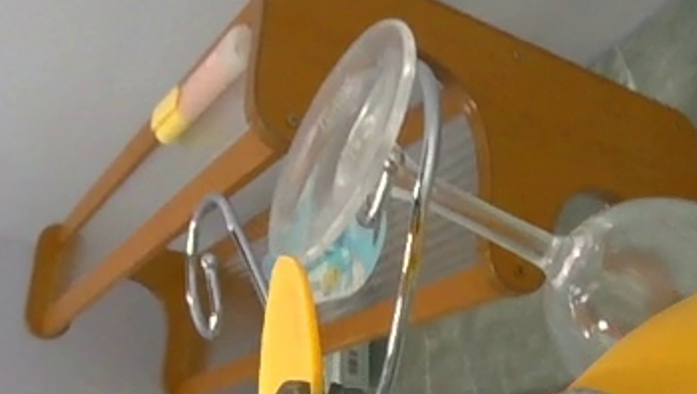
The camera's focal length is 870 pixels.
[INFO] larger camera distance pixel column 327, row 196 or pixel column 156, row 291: pixel column 156, row 291
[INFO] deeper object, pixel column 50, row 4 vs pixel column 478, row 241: pixel column 50, row 4
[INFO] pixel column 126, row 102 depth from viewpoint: 732 mm
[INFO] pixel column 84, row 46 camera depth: 676 mm
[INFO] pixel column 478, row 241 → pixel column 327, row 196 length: 241 mm
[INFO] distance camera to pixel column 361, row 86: 228 mm
